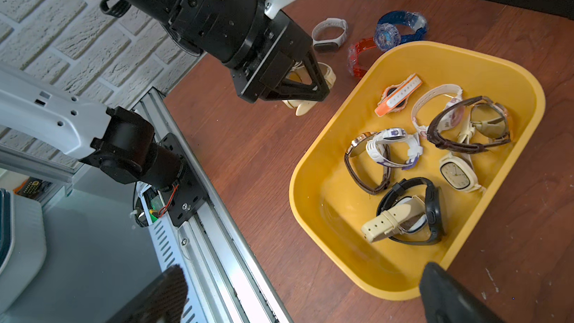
> How far ahead of the fingertips is the storage box at (308, 169), measured along the gripper's pointing direction? [centimetres] Roughly is fine. Tell me briefly.
Something like 18 centimeters.
